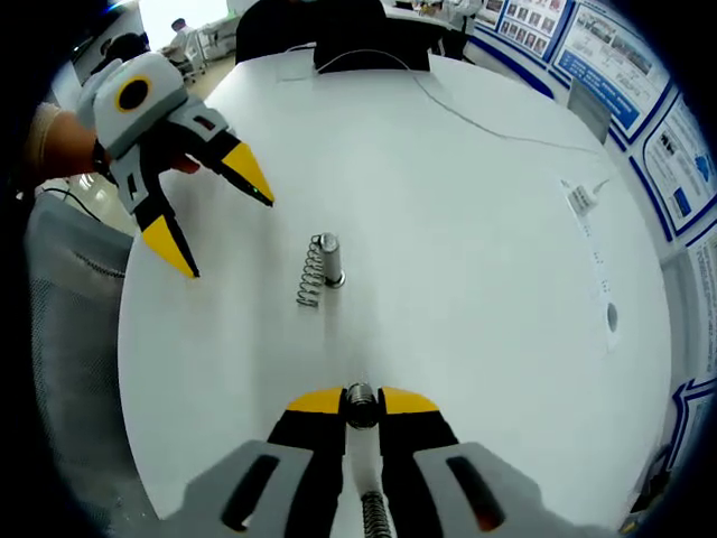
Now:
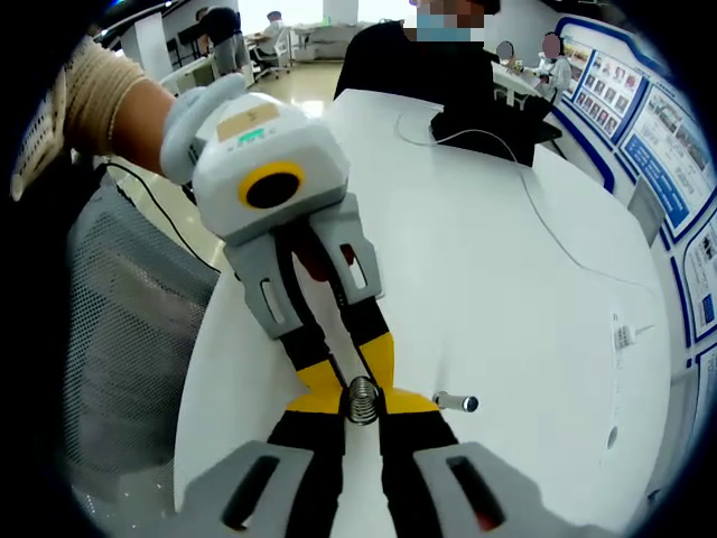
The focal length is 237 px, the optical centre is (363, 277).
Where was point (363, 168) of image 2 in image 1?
[245, 112]
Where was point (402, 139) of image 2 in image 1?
[285, 81]
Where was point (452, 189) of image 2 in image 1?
[331, 101]
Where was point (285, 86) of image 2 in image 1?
[201, 86]
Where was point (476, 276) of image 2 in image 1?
[359, 156]
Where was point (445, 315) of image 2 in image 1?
[325, 195]
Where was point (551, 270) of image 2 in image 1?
[460, 141]
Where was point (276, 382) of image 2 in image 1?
[176, 307]
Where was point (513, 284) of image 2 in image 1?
[408, 155]
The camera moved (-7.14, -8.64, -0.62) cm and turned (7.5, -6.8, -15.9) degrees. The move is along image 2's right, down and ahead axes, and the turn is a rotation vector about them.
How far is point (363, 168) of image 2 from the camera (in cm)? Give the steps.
In image 1: (245, 112)
Lens distortion: too large to triangulate
Estimated depth ≈ 30.3 cm
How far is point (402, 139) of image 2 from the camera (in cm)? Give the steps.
In image 1: (285, 81)
Lens distortion: too large to triangulate
Estimated depth ≈ 34.7 cm
